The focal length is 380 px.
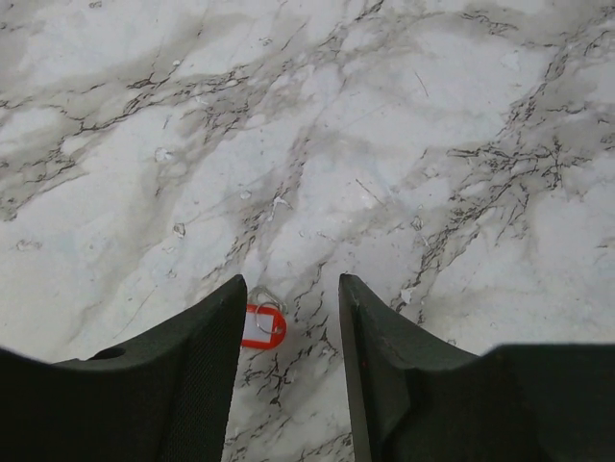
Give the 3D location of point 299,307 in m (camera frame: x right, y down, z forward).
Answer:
(-0.007, 0.039, 0.209)

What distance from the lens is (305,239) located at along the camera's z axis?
0.217 m

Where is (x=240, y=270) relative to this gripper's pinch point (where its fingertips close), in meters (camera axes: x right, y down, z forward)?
(-0.032, 0.001, 0.060)

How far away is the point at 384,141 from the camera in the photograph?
0.767 feet

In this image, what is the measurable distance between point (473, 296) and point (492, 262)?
0.082ft

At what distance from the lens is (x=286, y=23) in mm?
243

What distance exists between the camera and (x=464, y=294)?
221 millimetres

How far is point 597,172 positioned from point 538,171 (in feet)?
0.138

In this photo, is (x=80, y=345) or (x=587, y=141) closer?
(x=80, y=345)

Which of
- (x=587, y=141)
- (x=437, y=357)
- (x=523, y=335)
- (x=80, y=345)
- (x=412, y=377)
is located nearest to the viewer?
(x=412, y=377)

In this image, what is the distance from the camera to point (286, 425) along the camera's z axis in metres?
0.197

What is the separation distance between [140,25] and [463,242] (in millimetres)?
239

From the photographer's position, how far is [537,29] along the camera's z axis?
0.263m

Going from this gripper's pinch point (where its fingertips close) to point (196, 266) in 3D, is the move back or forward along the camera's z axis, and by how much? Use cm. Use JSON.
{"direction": "forward", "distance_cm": 5.8}

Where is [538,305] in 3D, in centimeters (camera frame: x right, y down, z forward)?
(13.7, 4.2, 22.4)

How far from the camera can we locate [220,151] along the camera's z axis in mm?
221

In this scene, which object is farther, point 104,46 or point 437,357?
point 104,46

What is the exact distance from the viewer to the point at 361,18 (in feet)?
0.818

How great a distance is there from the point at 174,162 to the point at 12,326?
119mm

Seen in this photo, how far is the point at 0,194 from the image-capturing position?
20.3 centimetres

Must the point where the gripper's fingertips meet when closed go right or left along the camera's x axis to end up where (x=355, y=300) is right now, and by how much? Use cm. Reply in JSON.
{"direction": "right", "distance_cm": 2.0}

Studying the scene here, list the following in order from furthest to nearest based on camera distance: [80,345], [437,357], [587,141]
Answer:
[587,141] → [80,345] → [437,357]

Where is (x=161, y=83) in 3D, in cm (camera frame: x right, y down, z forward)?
(-9.0, -9.2, 22.6)

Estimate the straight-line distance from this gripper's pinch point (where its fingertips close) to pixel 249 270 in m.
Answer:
0.067

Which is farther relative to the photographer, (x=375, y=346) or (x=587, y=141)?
(x=587, y=141)

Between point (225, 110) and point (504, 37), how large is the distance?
0.198 m

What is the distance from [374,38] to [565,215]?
168 mm
